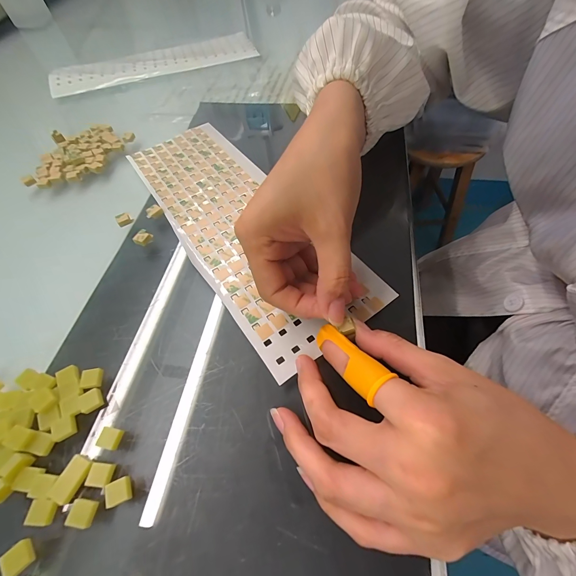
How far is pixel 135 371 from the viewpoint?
84.5cm

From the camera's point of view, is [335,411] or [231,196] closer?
[335,411]

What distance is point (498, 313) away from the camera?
0.323m

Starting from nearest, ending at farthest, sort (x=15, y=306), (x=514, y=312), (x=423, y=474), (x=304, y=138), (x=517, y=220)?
(x=423, y=474)
(x=304, y=138)
(x=514, y=312)
(x=517, y=220)
(x=15, y=306)

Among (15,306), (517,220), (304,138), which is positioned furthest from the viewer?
(15,306)

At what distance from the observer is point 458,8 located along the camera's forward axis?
0.218m

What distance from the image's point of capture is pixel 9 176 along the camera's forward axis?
819 mm

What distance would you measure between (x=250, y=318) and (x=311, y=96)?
0.531ft

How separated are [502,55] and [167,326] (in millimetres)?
926

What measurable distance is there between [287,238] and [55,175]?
0.277 metres

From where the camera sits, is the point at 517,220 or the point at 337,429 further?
the point at 517,220

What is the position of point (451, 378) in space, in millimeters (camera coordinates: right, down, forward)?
(81, 45, 145)

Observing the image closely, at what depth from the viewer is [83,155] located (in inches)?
12.09

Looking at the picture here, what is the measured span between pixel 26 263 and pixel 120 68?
1.043 m

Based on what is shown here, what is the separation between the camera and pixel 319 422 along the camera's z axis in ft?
0.444

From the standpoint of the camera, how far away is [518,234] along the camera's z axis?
1.115 ft

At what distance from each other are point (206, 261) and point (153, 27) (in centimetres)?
91.3

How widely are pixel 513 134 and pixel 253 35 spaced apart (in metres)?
1.020

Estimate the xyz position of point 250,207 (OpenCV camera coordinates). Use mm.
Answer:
(-20, -44, 159)

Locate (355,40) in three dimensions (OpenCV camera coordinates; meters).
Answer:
(0.043, -0.157, 0.186)

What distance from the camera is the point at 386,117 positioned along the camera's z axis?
0.708 ft

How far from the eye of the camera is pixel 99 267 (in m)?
1.277

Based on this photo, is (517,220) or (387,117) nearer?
(387,117)
